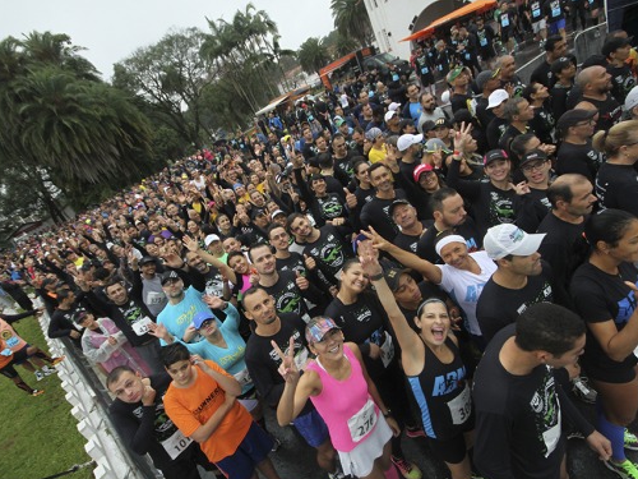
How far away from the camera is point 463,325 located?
3.33 m

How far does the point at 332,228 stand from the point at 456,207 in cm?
168

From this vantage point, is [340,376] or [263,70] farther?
[263,70]

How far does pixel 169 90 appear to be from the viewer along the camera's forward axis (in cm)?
4749

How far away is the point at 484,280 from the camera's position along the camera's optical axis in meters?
3.00

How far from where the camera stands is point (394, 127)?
7.32 m

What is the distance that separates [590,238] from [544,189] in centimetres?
133

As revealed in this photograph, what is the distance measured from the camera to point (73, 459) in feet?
18.7

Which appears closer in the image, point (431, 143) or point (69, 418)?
point (431, 143)

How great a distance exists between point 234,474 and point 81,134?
35.4 m

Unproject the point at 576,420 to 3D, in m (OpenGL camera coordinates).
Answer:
(1.62, -1.14, -2.42)

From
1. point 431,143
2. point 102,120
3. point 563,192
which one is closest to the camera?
point 563,192

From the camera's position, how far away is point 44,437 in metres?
6.52

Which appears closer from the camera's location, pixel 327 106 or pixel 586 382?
pixel 586 382

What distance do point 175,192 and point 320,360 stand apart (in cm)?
1533

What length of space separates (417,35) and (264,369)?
24.9 meters

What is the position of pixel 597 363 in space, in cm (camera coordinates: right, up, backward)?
(179, -79, -246)

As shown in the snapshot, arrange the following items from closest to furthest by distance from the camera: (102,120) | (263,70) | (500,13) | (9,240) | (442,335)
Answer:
(442,335)
(500,13)
(102,120)
(9,240)
(263,70)

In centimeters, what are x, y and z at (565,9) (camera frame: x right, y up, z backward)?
(866, 806, -1328)

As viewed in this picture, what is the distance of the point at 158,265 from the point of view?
606 cm

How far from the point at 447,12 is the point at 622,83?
3271cm

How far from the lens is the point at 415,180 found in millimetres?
4918

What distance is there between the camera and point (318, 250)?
4455mm
